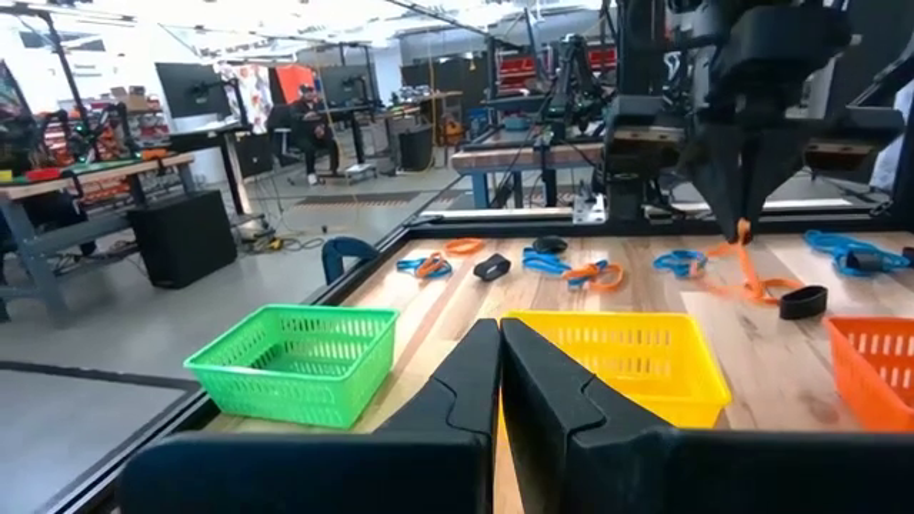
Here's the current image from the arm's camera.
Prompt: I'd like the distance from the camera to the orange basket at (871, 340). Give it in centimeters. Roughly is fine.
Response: 32 cm.

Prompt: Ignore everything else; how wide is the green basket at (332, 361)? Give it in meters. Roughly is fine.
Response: 0.16 m.

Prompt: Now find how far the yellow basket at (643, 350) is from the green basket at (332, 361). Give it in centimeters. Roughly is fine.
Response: 29 cm.

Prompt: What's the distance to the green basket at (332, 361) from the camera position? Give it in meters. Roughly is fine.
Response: 0.45 m.

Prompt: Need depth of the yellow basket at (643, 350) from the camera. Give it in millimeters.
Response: 375 mm.

